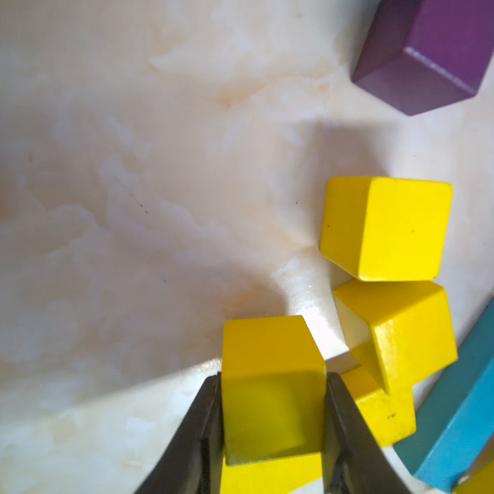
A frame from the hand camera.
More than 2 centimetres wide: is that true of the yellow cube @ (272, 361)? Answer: yes
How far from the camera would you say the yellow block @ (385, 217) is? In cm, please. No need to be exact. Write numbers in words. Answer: eight centimetres
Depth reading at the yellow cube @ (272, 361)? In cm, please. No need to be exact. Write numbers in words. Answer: eight centimetres
